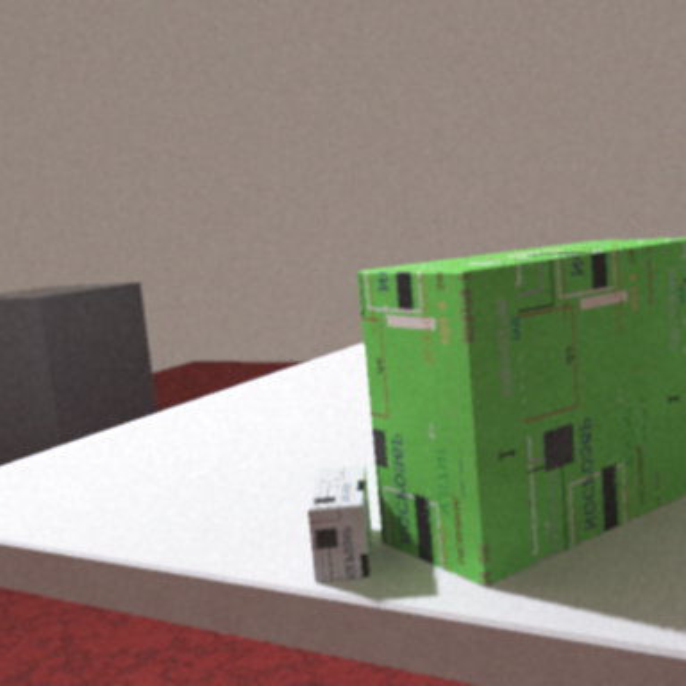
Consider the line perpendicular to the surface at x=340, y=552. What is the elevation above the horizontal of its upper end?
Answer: About 0 deg.
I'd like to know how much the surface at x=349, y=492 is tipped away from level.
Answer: About 0 deg.
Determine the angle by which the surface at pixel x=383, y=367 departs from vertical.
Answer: About 0 deg.
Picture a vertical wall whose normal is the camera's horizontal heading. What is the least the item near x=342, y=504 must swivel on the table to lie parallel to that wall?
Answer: About 87 deg.
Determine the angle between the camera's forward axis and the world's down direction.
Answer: About 82 deg.
